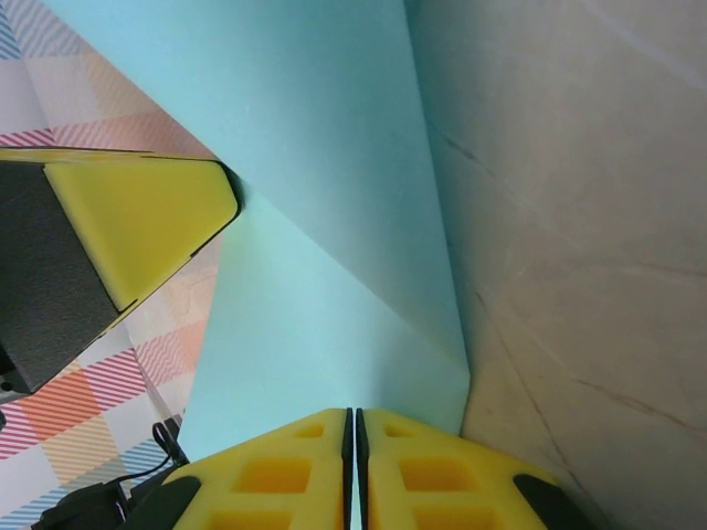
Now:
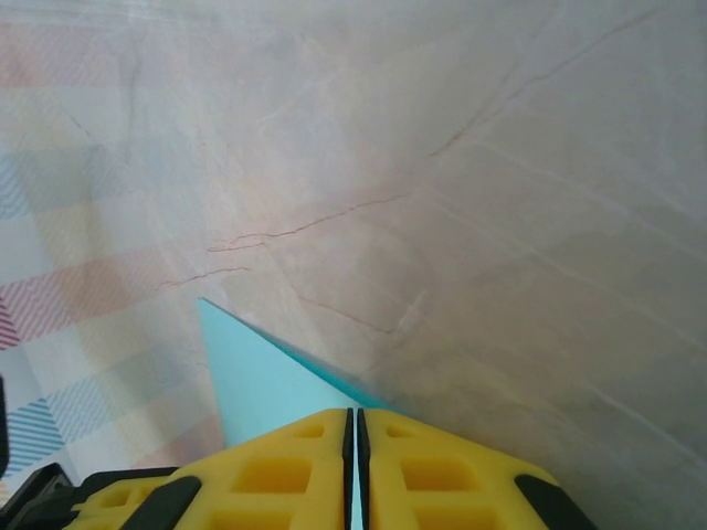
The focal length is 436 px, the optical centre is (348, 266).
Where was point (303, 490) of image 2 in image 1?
on the gripper
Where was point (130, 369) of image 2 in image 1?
[122, 85]
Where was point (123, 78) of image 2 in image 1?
out of view
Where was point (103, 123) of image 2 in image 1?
out of view
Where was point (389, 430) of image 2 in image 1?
on the gripper
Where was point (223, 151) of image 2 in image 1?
out of view
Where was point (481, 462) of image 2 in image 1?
on the gripper
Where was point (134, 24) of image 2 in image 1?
out of view
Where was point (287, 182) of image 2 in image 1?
out of view
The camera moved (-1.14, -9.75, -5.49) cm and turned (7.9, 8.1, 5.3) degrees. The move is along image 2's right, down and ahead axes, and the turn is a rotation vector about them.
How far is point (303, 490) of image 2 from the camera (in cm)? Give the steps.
In image 1: it moves with the camera, so can't triangulate
Depth ~ 7.0 cm
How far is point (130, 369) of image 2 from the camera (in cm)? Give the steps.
In image 1: (122, 85)
Lens distortion: small
Corrected for the turn = (122, 85) rotated by (-7.9, -8.1, -5.3) degrees = (36, 164)
Shift in y = 164 - 369 = -205 px
Pixels from centre = 164 - 266 = -102 px
Depth = (focal length * move down - pixels from centre * move ahead) / shift = (436 * (-9.75) - (-102) * (-5.49)) / (-205) = (-4251 - 559.98) / (-205) = -4810.98 / (-205) = 23.5 cm
